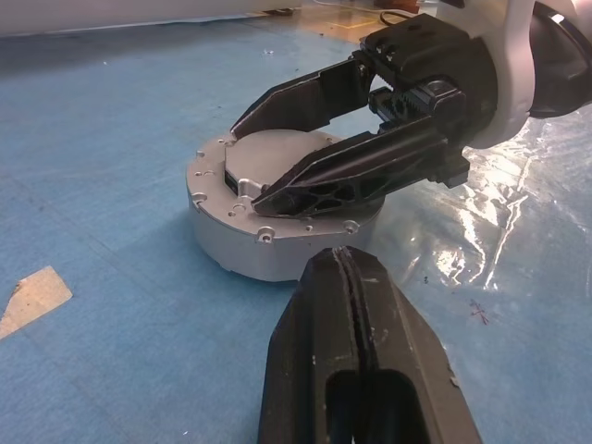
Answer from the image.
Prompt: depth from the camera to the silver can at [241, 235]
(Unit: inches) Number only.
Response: 5.5

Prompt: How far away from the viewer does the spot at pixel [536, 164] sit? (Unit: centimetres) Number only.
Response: 30.7

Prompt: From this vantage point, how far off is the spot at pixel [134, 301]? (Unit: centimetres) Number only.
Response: 14.7

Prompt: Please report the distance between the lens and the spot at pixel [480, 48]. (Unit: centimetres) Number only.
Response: 13.7

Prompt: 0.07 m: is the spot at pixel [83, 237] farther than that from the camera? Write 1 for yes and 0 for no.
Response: 1

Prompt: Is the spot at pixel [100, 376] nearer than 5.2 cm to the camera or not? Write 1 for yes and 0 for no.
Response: 0

